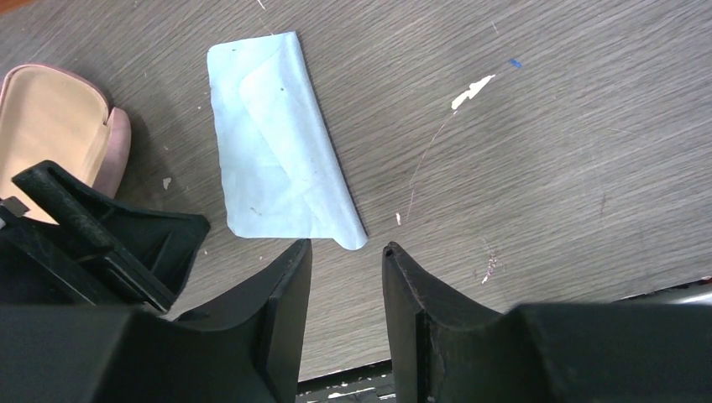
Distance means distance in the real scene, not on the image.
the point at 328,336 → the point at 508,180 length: 171 millimeters
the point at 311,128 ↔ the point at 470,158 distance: 103 millimeters
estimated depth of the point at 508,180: 218 millimeters
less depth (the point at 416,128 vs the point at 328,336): the point at 416,128
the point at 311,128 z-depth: 241 millimeters
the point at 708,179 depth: 192 millimeters
